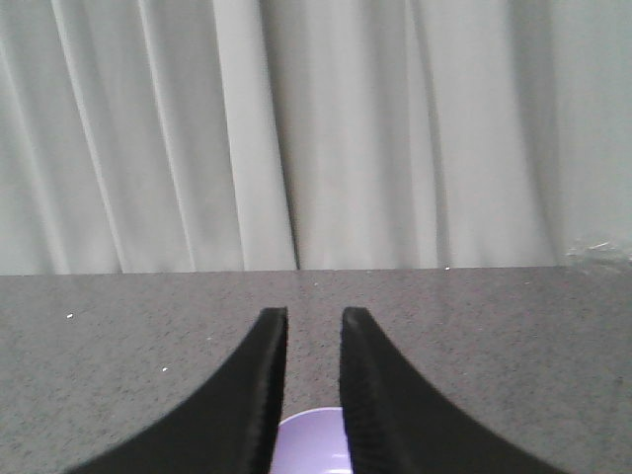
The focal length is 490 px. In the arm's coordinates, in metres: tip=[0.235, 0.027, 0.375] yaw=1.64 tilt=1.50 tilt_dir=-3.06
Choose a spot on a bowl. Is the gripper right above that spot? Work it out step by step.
Bowl: pixel (314, 445)
Where the gripper would land: below the picture
Offset right in the picture ~ -0.024 m
Offset up in the picture ~ 0.215 m
Picture right, in the arm's axes = (cos(yaw), sin(yaw)) = (cos(1.64), sin(1.64)) = (-0.069, 0.998)
Picture up, in the arm's axes = (-sin(yaw), cos(yaw)) = (-0.998, -0.069)
Move = offset right * picture right + offset up * picture up = -0.024 * (-0.069, 0.998) + 0.215 * (-0.998, -0.069) = (-0.213, -0.039) m
New position = tip + move = (0.235, 0.027) + (-0.213, -0.039) = (0.022, -0.012) m
Length of the move = sqrt((-0.213)**2 + (-0.039)**2) = 0.217 m
Lined up (within 0.02 m)? 0.217 >= 0.02, so no
